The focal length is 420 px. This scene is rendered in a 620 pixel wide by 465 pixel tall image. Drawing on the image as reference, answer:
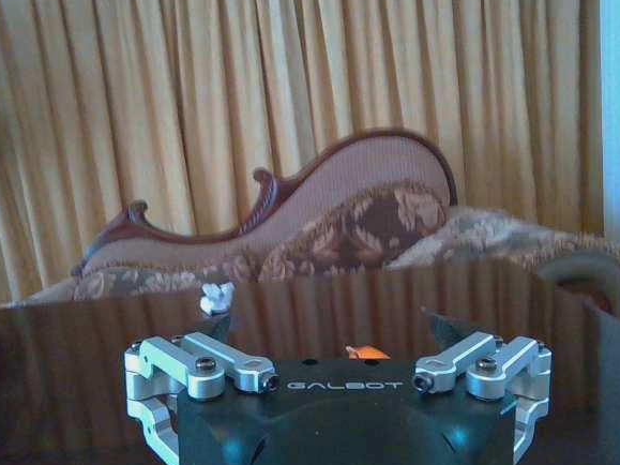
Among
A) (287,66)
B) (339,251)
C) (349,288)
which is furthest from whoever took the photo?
(287,66)

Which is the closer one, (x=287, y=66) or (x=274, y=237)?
(x=274, y=237)

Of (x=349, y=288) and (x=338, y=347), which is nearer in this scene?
(x=338, y=347)

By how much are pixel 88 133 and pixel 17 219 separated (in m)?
0.665

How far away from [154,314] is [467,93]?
7.135ft

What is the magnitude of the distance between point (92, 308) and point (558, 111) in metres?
2.492

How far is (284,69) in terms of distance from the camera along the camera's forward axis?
2183mm

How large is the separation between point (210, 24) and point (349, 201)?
135.9 cm

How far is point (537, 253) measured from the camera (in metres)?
0.953

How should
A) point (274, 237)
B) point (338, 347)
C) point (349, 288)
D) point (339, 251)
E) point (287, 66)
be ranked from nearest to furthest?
point (338, 347) < point (349, 288) < point (339, 251) < point (274, 237) < point (287, 66)

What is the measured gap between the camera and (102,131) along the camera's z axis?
2.287 metres

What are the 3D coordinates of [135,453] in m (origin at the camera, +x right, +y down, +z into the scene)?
(-0.116, 0.147, 0.279)

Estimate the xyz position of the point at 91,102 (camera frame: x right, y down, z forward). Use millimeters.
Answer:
(-1193, -713, 2266)

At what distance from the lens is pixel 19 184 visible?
2.328m

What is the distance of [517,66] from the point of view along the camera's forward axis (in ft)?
7.159

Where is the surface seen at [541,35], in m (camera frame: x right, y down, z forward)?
(1.240, -1.055, 2.211)

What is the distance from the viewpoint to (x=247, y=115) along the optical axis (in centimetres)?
226.0

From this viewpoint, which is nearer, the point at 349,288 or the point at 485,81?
the point at 349,288

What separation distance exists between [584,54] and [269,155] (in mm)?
1756

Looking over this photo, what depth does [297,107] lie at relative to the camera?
2.222 meters

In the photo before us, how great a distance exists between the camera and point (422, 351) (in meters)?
0.371

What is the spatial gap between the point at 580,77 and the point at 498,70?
43.1 centimetres

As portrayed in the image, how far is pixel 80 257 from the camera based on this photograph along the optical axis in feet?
7.881
